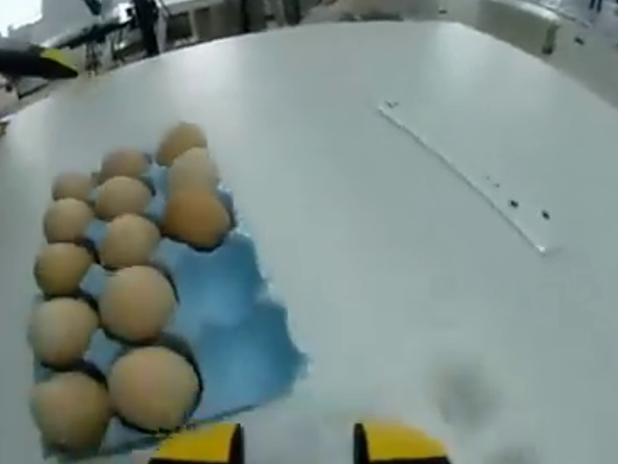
**Now find how far point (376, 303) is from the table near (515, 349).**
Around 9.3 cm.

**I'd like the distance from the camera to point (376, 303).**
Around 21.1 cm.

**What's the as-the-crow-flies distance from the eggs near (153, 386) to point (601, 293)?**
Around 30.2 cm.

**Which would the camera see as farther away: the table near (515, 349) or point (210, 100)?**
Point (210, 100).

